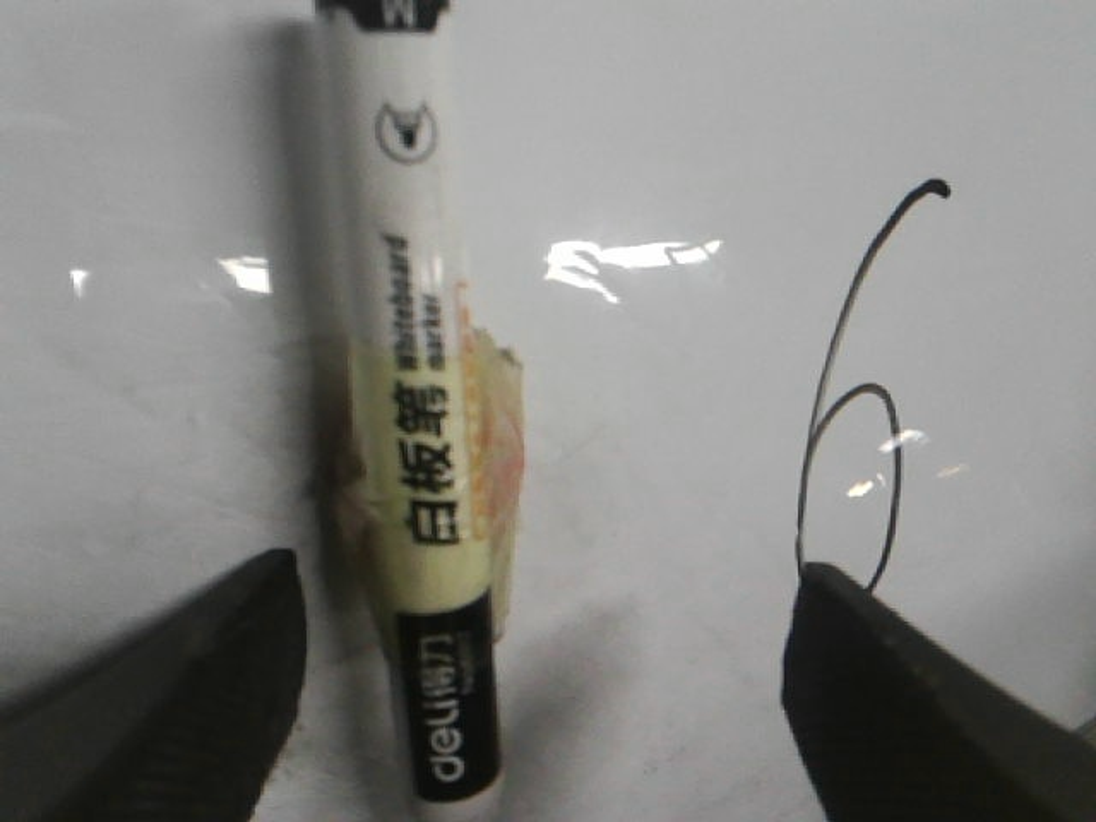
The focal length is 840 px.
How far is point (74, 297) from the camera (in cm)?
10.1
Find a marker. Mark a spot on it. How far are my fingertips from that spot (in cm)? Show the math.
Where the fingertips would meet: at (546, 616), depth ~ 11.6 cm
Marker: at (416, 401), depth ~ 9.9 cm
Forward = object depth - fingertip depth = 9.9 - 11.6 = -1.7 cm
Right of the fingertips ~ -1.5 cm
Down from the fingertips ~ -3.0 cm
Distance = sqrt(forward**2 + right**2 + down**2) = sqrt((-1.7)**2 + (-1.5)**2 + (-3.0)**2) = 3.8 cm
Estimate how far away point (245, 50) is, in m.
0.103
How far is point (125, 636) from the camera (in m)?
0.112
